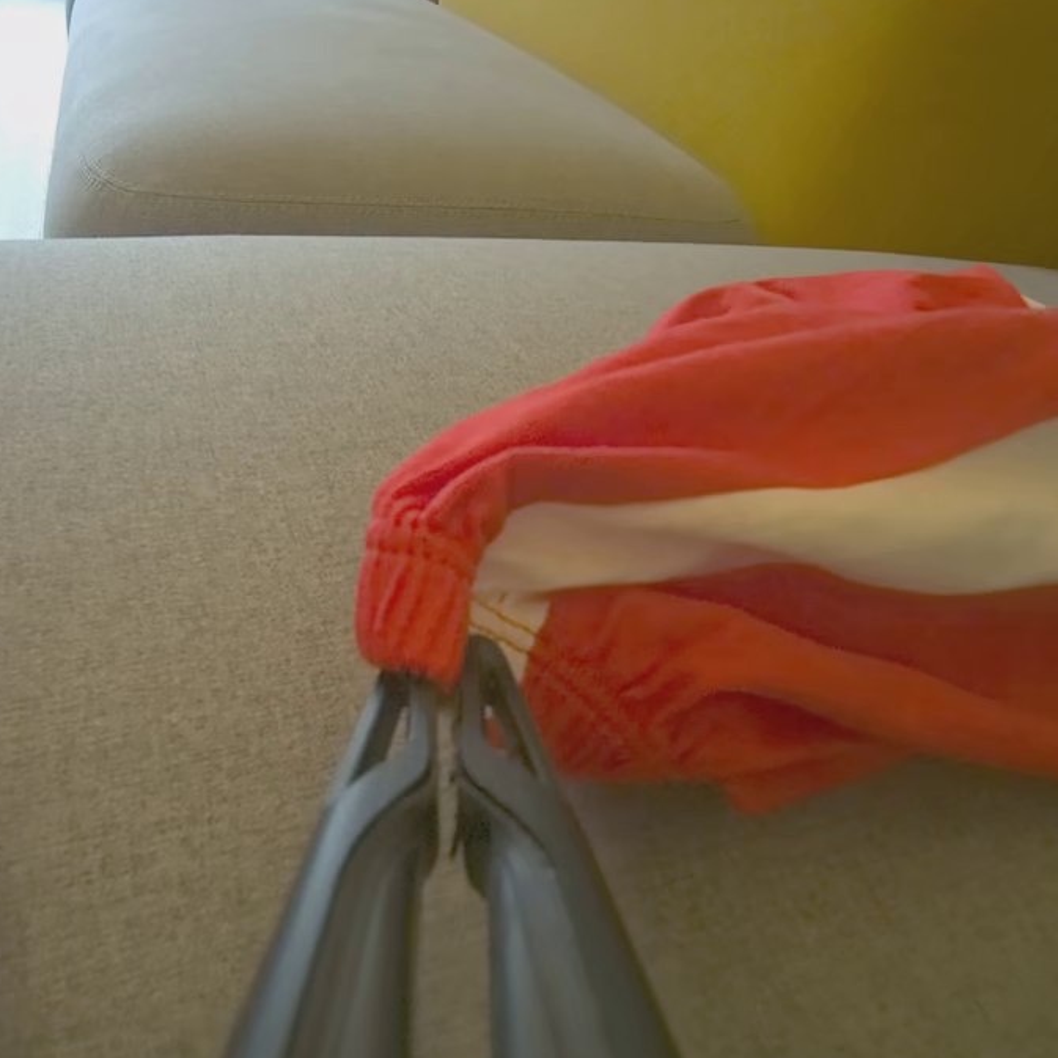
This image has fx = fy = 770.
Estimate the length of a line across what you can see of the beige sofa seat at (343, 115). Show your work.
True size: about 51.4 cm
Opposite edges: (59, 113), (628, 117)
Apparent size = sqrt((628 - 59)^2 + (117 - 113)^2) = 569 px
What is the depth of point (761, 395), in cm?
12.0
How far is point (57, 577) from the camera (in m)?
0.175
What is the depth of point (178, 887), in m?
0.131
